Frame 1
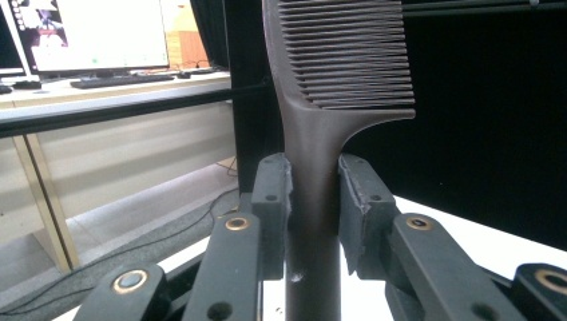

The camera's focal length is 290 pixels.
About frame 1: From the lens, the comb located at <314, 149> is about 85 millimeters away.
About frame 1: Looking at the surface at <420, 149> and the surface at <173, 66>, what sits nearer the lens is the surface at <420, 149>.
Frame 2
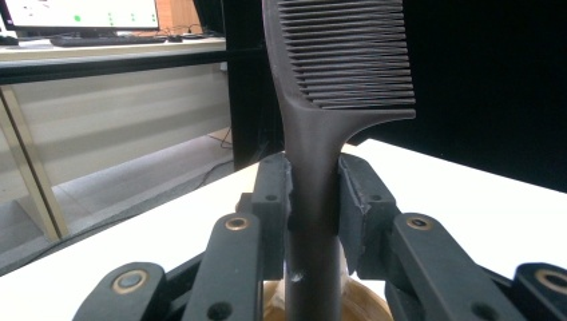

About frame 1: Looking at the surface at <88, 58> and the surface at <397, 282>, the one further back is the surface at <88, 58>.
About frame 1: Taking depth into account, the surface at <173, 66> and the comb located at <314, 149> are 1921 millimeters apart.
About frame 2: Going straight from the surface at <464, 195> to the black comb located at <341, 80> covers 323 millimeters.
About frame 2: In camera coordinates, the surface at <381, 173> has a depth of 378 millimeters.
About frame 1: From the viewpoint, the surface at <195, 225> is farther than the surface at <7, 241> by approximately 503 millimeters.
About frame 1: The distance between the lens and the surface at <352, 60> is 90 millimeters.
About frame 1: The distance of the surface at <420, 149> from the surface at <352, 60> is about 896 millimeters.
